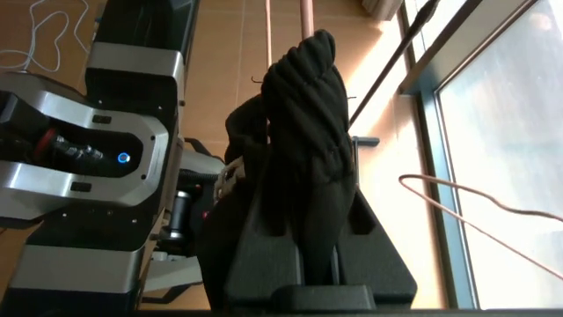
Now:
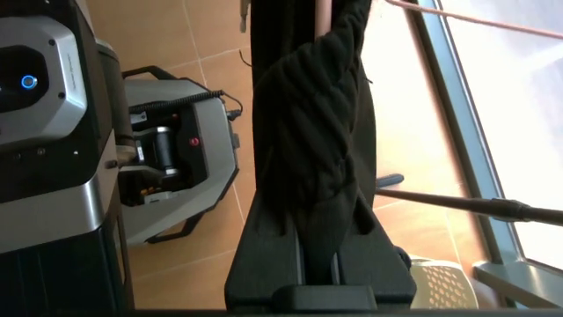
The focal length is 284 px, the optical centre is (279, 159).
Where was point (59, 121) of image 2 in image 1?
[133, 195]
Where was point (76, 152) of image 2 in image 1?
[134, 221]
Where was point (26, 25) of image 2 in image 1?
[141, 122]
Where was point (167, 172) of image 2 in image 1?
[172, 234]
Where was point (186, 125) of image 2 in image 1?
[204, 198]
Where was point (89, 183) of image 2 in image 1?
[137, 251]
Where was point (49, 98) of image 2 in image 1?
[134, 176]
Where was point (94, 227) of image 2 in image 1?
[126, 290]
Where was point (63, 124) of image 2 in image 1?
[135, 197]
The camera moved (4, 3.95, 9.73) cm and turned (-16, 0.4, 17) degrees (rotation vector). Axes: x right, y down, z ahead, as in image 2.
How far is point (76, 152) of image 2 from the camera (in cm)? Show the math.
In image 1: (134, 221)
Lens distortion: small
Corrected for the turn = (134, 221) rotated by (16, -0.4, -17) degrees = (150, 180)
Disparity in x = 150 − 76 = 74 px
Pixels from centre = 150 − 279 = -129 px
Depth = (focal length × move right − pixels from centre × move ahead) ÷ disparity = (284 × 4 − (-129) × 9.73) ÷ 74 = (1136 − (-1255.17)) ÷ 74 = 2391.17 ÷ 74 = 32.3 cm
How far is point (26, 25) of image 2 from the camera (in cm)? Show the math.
In image 1: (141, 122)
Lens distortion: small
Corrected for the turn = (141, 122) rotated by (16, -0.4, -17) degrees = (113, 84)
Disparity in x = 113 − 26 = 87 px
Pixels from centre = 113 − 279 = -166 px
Depth = (focal length × move right − pixels from centre × move ahead) ÷ disparity = (284 × 4 − (-166) × 9.73) ÷ 87 = (1136 − (-1615.18)) ÷ 87 = 2751.18 ÷ 87 = 31.6 cm
